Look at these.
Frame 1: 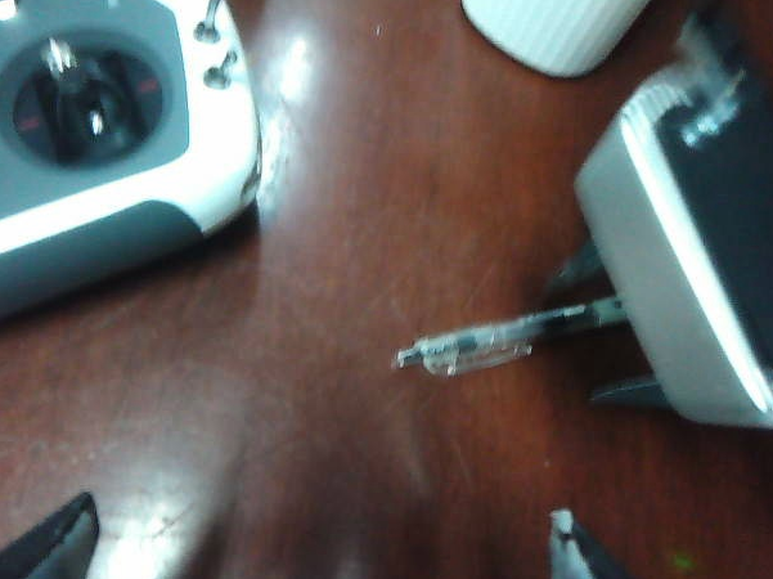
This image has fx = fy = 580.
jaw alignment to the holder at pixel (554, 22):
8.9 cm right / 5.5 cm up
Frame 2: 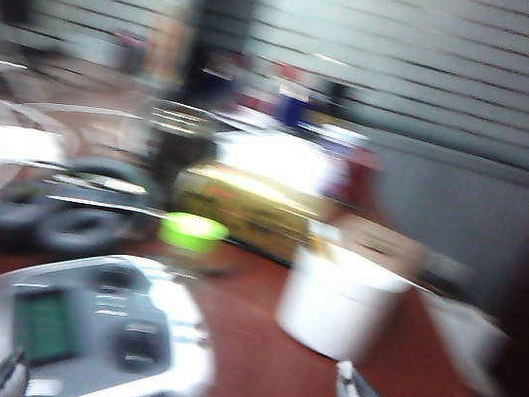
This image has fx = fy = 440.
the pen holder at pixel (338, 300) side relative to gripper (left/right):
right
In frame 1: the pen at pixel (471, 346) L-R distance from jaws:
4.6 cm right
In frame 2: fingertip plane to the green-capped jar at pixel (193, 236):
32.8 cm
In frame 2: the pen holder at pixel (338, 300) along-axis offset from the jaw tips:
26.7 cm
